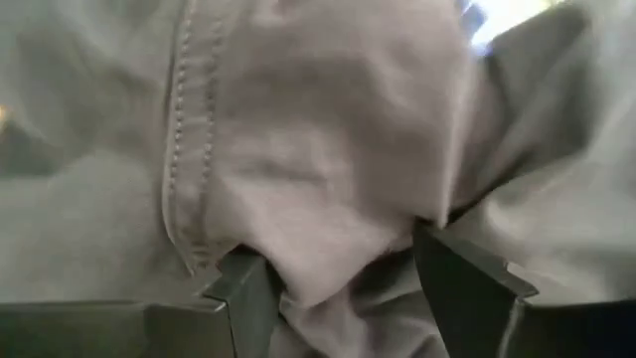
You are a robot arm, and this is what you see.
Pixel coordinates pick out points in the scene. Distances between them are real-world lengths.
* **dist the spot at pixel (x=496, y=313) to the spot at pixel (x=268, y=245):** 2.1 in
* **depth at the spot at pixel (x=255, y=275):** 2.8 in
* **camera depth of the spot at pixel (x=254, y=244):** 3.2 in
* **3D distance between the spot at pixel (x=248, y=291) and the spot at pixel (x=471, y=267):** 2.0 in
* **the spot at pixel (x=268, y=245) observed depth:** 3.3 in
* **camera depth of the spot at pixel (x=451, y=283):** 3.2 in
